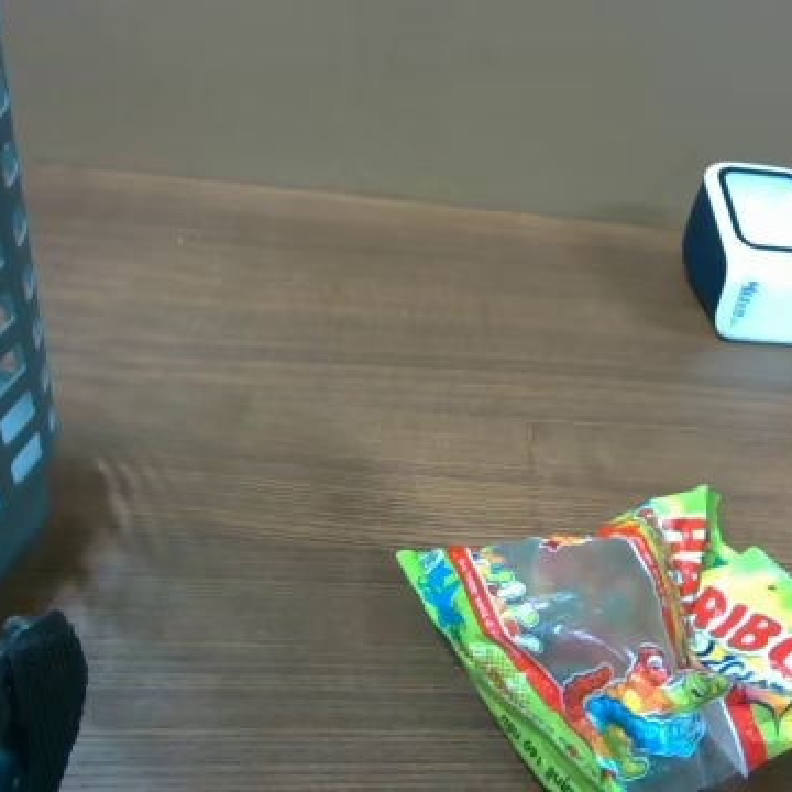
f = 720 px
Input: How much farther forward along the gripper's pointing direction is the Haribo bag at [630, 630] than the fingertips?
Output: 13.2 centimetres.
Input: I need to line up with the Haribo bag. How far sideways?
Output: 6.7 centimetres right.
